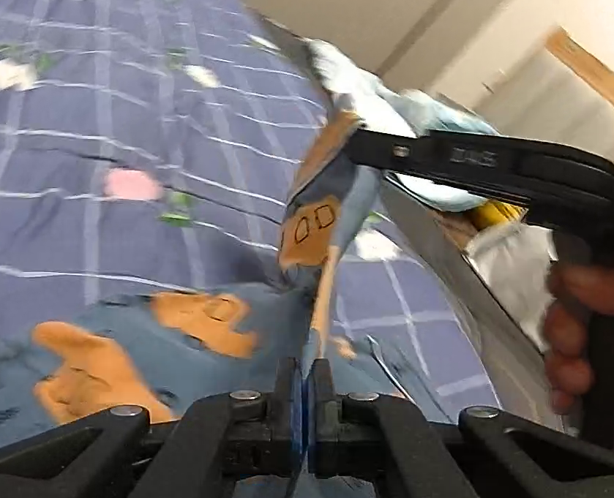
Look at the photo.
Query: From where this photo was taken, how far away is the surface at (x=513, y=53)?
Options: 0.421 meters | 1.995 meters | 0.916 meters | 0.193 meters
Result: 1.995 meters
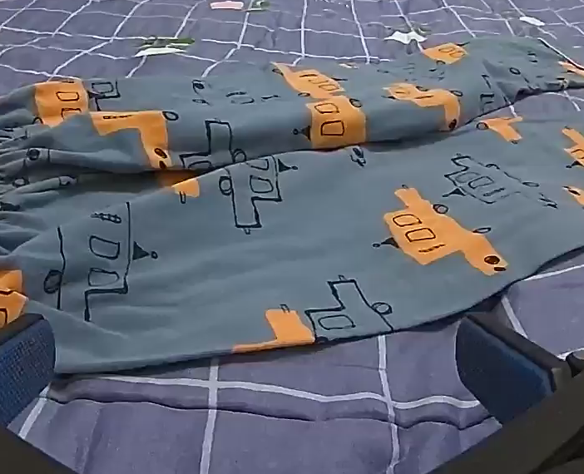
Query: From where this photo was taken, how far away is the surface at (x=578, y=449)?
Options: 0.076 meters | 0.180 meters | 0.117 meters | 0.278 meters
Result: 0.076 meters
